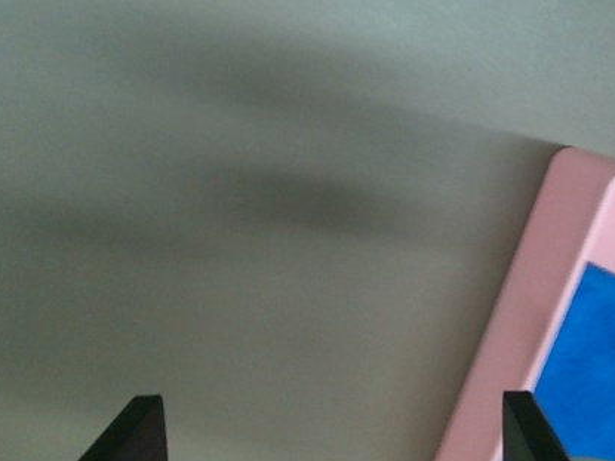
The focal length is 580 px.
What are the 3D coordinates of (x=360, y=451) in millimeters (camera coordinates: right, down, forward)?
(40, 163, 432)

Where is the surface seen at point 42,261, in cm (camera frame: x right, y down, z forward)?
(-17.3, 2.0, 40.1)

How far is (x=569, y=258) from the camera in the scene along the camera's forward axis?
0.271 metres

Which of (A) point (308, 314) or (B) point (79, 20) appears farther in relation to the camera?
(A) point (308, 314)

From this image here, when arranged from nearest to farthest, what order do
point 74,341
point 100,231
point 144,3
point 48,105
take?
point 144,3 < point 48,105 < point 100,231 < point 74,341

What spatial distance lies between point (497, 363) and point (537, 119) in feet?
0.500

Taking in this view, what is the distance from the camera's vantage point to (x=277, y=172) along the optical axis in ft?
1.202

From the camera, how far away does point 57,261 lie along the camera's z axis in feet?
1.312

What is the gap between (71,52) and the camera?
13.89 inches

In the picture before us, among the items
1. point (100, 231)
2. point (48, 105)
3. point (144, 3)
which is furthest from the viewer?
point (100, 231)

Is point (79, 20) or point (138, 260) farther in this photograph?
point (138, 260)

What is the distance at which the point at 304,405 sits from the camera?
16.64 inches

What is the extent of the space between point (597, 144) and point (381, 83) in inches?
5.65

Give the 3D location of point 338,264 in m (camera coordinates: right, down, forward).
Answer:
(0.022, 0.022, 0.384)

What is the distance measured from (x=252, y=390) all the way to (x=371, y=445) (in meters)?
0.097

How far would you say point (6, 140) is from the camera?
375 millimetres

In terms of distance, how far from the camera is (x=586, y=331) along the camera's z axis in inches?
14.23

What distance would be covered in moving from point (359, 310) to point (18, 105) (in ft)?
0.821

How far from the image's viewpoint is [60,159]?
37.6 centimetres

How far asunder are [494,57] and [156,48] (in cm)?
20.3

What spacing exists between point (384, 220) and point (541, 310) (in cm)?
11.8

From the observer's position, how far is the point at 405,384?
411mm

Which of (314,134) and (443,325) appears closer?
(314,134)
